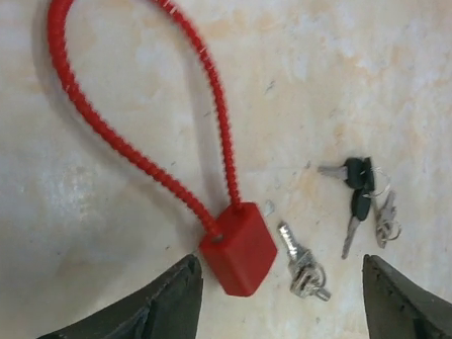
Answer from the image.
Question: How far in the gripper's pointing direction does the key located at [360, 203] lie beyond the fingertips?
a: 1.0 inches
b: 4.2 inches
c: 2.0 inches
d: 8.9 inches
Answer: b

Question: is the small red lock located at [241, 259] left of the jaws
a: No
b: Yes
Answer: b

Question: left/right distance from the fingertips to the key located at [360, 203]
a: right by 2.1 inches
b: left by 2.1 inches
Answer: a

